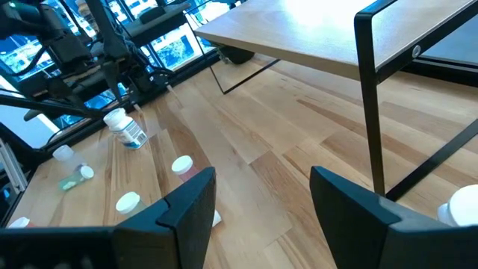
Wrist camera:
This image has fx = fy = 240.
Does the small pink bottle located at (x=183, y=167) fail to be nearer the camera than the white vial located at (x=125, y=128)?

No

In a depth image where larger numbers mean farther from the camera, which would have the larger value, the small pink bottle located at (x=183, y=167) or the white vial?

The white vial

